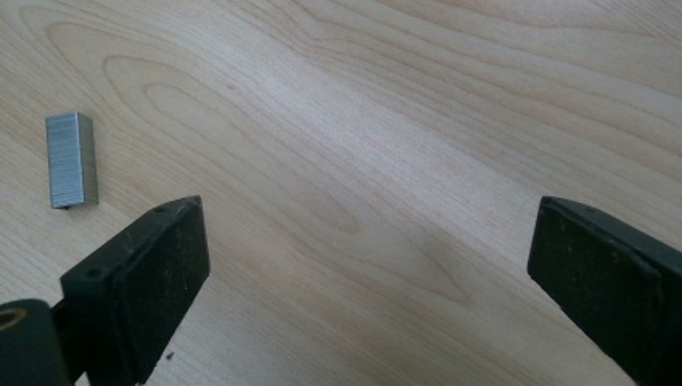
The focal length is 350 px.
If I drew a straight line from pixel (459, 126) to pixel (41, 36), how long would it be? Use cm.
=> approximately 17.9 centimeters
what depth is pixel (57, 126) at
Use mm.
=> approximately 132 millimeters
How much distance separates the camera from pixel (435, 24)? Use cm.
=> approximately 14.6 centimeters
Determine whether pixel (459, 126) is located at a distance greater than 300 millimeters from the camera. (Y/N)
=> N
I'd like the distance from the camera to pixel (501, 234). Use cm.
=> approximately 13.3 centimeters
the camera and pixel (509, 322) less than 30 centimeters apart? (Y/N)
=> Y
